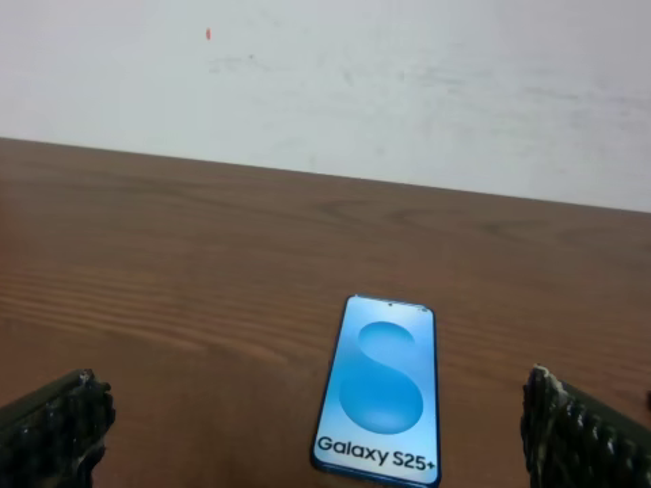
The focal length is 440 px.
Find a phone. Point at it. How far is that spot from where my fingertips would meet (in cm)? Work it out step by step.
Where the fingertips would meet: pixel (316, 400), depth ≈ 9.5 cm
Phone: pixel (376, 442), depth ≈ 26.1 cm
Ahead = object depth − fingertip depth = 26.1 − 9.5 = 16.6 cm
Right of the fingertips ≈ 3.4 cm
Down from the fingertips ≈ 8.4 cm
Straight-line distance = √(ahead² + right² + down²) = √(16.6² + 3.4² + 8.4²) = 18.9 cm
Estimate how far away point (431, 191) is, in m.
0.59
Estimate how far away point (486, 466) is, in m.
0.26
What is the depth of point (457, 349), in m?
0.34
